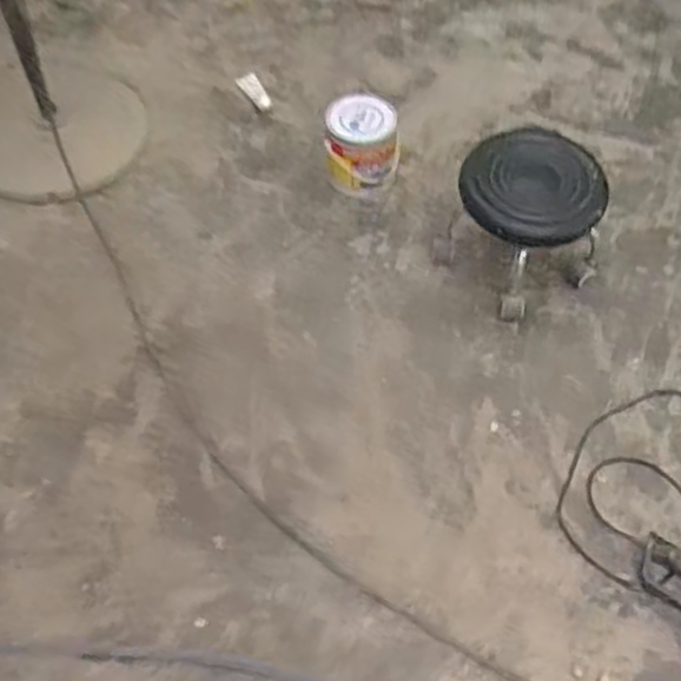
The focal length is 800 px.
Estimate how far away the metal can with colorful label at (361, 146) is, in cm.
174.6
